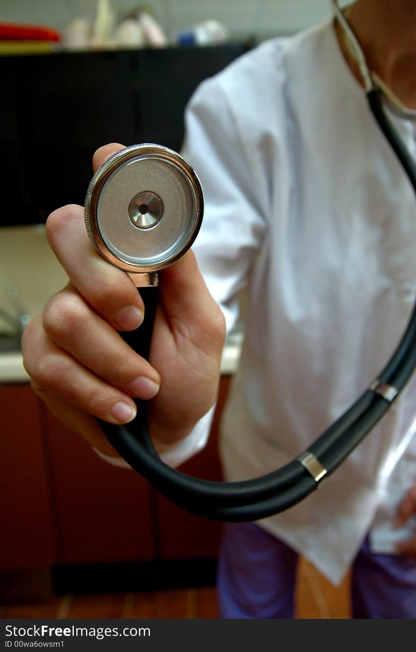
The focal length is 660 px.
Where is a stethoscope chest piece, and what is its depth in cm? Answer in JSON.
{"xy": [143, 209], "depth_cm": 23.1}
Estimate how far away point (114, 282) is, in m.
0.247
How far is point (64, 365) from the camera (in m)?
0.285
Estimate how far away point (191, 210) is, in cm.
23.7
